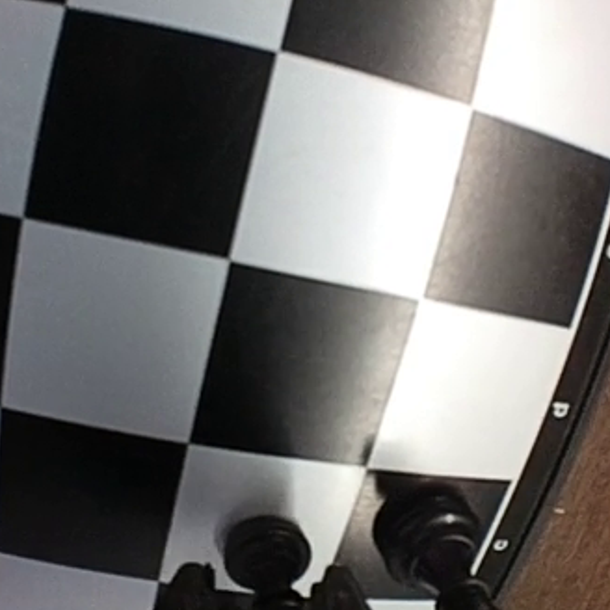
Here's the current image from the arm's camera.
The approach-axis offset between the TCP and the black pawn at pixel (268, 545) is 0.4 in.
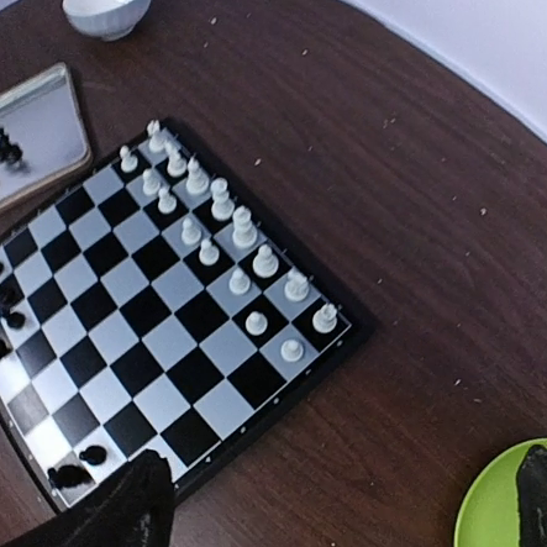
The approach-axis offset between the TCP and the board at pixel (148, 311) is 7.4 in.
